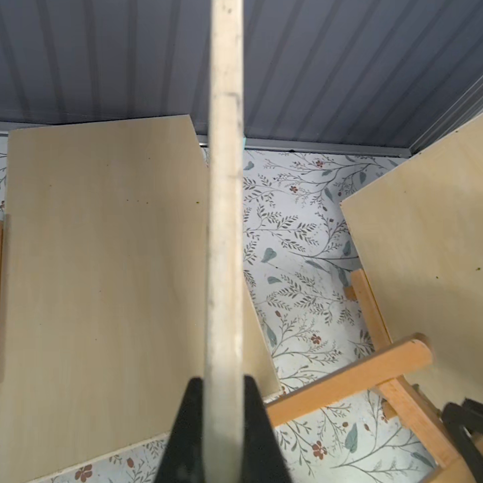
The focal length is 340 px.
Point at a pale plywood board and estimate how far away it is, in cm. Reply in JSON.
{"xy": [107, 189], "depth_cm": 48.5}
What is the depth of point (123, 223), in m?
0.462
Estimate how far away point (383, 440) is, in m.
0.444
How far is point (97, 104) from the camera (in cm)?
56.1
